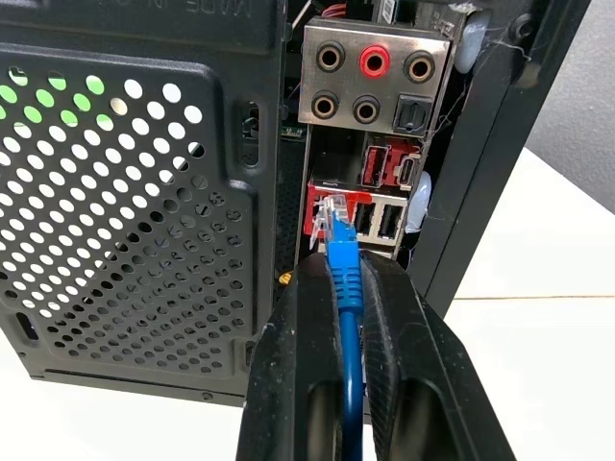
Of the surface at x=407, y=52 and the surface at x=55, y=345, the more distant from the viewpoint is the surface at x=55, y=345.
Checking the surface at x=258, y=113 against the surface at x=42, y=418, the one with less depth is the surface at x=258, y=113.
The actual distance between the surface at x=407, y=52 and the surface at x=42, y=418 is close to 221 mm.
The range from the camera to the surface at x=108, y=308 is 154 mm.
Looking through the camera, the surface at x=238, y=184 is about 116 mm away.
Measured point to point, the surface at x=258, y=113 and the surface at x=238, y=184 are 23 mm apart.
